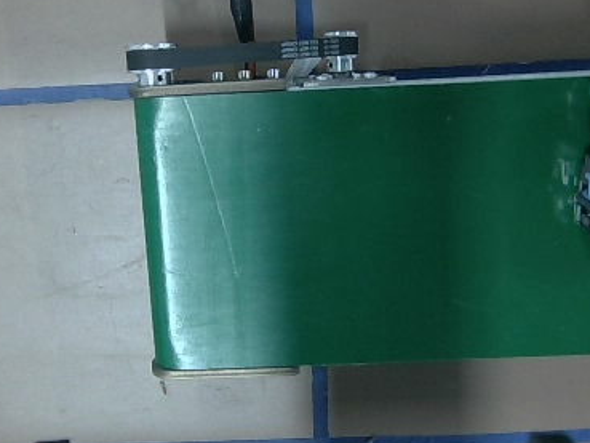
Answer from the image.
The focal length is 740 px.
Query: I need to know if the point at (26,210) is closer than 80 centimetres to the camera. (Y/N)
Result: Y
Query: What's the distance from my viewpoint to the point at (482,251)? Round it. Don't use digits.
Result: forty centimetres
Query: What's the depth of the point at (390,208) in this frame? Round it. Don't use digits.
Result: thirty-nine centimetres
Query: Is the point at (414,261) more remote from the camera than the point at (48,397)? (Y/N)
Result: N
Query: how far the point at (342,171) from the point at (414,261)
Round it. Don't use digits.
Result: six centimetres
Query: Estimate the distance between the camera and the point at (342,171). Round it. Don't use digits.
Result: thirty-nine centimetres
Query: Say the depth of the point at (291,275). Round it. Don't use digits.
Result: forty centimetres
